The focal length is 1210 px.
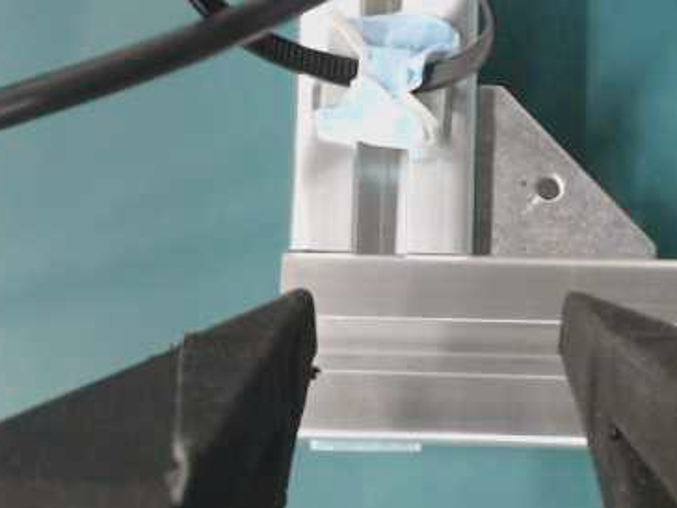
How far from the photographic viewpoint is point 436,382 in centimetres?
19.0

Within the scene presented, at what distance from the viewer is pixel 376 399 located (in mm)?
192

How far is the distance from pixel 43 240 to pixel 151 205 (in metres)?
0.022

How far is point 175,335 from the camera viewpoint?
0.742ft

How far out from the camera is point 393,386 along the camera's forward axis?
7.55 inches

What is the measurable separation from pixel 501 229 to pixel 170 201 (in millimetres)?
69

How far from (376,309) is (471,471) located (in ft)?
0.135

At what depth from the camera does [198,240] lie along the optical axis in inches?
9.03

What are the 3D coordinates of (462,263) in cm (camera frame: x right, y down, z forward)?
(2.0, 0.1, 19.2)

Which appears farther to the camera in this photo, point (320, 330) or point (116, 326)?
point (116, 326)

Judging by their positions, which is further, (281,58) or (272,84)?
(272,84)

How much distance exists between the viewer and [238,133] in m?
0.233

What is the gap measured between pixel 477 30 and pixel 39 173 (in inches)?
3.55

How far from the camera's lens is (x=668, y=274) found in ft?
0.617

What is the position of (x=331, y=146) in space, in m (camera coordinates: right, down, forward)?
(-0.001, -0.018, 0.199)

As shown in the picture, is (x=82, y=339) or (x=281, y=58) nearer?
(x=281, y=58)

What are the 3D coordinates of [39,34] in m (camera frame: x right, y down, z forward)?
(-0.059, -0.043, 0.241)

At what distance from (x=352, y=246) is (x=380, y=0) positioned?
4.1 cm

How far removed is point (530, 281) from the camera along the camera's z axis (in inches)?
7.51

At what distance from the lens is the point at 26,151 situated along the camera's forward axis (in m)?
0.237

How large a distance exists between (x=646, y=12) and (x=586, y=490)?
0.298 ft
